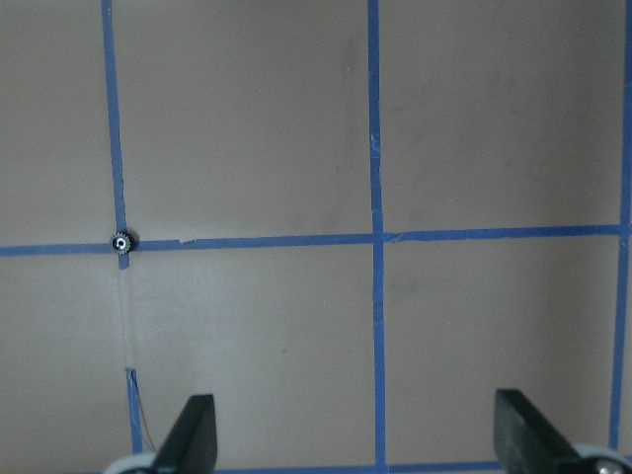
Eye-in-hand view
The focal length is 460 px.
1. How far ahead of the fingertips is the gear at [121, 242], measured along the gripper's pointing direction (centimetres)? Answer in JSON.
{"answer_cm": 28.4}
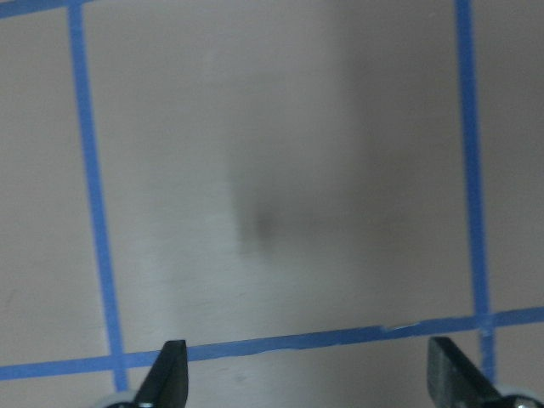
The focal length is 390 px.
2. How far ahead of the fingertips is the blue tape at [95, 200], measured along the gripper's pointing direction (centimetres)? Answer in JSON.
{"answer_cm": 10.6}
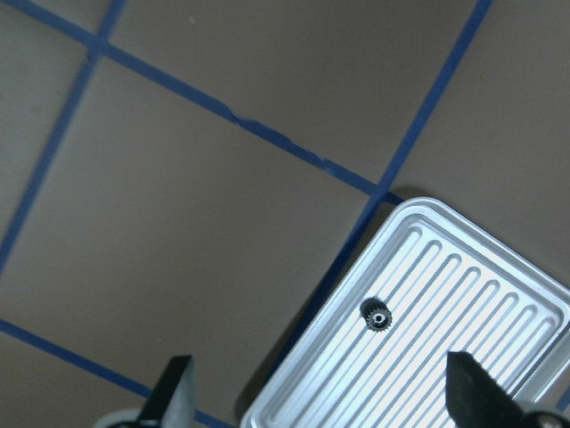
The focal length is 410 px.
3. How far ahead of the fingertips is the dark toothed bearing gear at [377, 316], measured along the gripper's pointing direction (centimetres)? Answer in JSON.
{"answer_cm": 18.0}
